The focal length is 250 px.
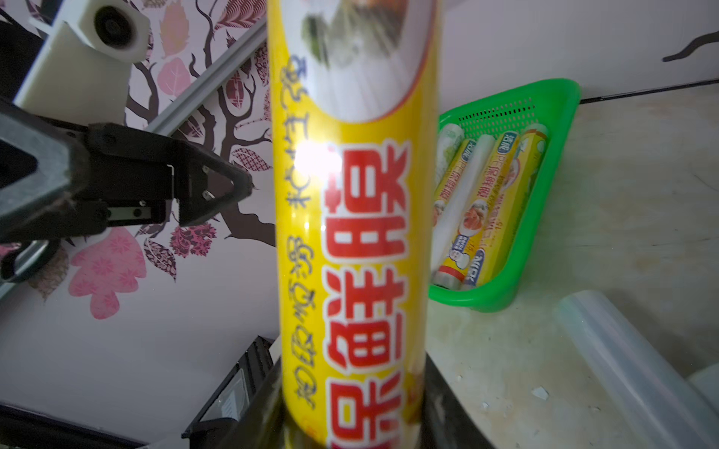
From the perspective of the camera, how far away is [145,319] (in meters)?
0.506

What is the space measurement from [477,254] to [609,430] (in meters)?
0.181

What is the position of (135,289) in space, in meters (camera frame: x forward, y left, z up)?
(0.487, 0.445, -0.119)

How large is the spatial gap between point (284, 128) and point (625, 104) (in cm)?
56.9

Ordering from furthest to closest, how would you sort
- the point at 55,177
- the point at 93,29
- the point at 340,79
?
the point at 93,29 → the point at 55,177 → the point at 340,79

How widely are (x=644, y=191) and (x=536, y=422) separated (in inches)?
11.10

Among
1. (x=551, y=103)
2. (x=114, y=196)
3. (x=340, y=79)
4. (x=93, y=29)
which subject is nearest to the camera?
(x=340, y=79)

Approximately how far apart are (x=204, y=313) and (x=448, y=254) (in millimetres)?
534

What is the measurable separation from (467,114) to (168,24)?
585 millimetres

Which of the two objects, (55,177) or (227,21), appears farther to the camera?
(227,21)

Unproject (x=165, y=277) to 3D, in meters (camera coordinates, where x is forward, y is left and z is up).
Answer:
(0.509, 0.401, -0.102)

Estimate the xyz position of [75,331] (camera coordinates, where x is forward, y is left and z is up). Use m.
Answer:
(0.452, 0.525, -0.186)

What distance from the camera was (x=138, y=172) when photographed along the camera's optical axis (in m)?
0.178

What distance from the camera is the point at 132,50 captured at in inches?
6.18

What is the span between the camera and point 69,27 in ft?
0.427

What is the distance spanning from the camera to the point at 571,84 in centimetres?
35.3

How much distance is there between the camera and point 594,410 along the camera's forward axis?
0.783ft

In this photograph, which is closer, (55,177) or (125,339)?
(55,177)

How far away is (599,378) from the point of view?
0.757ft

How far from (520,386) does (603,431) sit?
6.2cm

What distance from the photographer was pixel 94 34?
0.137 metres

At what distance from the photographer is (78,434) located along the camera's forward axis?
18.61 inches

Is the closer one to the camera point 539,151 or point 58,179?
point 58,179
